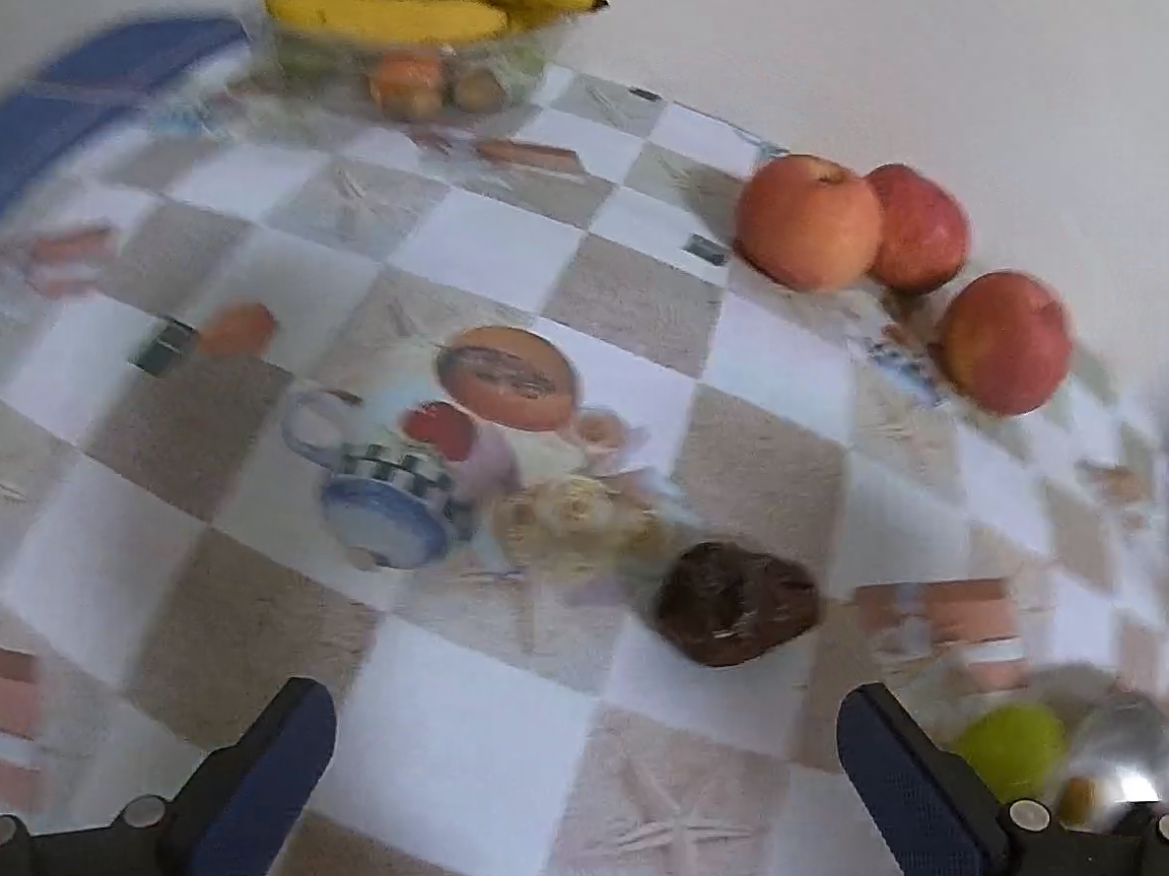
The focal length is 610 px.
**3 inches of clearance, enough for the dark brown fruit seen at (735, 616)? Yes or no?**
yes

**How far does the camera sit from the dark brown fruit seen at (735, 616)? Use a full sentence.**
The estimated depth of the dark brown fruit seen at (735, 616) from the camera is 15.9 centimeters.

